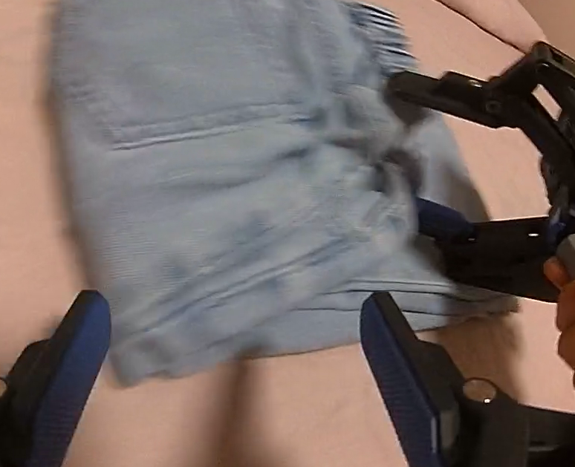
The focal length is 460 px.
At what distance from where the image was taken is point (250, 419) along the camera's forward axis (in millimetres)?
145

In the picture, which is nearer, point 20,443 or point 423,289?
point 20,443

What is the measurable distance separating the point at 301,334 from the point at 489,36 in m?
0.728

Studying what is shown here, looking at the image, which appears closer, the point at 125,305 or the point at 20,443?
the point at 20,443

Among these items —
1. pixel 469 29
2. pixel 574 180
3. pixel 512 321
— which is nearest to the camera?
pixel 574 180

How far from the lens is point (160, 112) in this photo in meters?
0.161

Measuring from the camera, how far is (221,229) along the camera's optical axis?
6.20 inches

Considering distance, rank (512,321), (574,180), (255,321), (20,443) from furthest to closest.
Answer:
1. (512,321)
2. (574,180)
3. (255,321)
4. (20,443)

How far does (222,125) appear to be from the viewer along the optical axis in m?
0.173

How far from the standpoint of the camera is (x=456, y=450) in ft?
0.234

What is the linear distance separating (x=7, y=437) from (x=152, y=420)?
67 millimetres

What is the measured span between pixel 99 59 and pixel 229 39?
0.062 m

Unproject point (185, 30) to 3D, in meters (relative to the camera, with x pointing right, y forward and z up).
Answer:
(-0.044, 0.184, 0.089)

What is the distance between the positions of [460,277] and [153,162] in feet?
0.559

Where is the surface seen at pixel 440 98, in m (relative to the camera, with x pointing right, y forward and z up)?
(0.068, 0.187, 0.057)

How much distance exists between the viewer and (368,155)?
0.690 ft

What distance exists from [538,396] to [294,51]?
0.829ft

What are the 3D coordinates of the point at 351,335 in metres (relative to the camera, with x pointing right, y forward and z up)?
(0.026, 0.183, -0.042)

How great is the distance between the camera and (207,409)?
0.139m

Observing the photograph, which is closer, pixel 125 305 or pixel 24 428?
pixel 24 428

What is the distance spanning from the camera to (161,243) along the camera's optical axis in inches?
5.68

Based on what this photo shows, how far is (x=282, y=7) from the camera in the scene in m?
0.210
